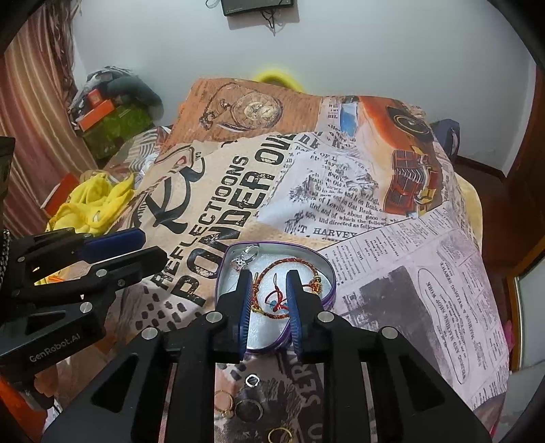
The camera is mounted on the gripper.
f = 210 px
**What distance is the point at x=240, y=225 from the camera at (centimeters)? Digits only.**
22.2

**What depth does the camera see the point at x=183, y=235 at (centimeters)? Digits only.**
23.7

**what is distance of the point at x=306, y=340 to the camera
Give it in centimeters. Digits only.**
7.0

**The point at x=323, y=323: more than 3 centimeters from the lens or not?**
Yes

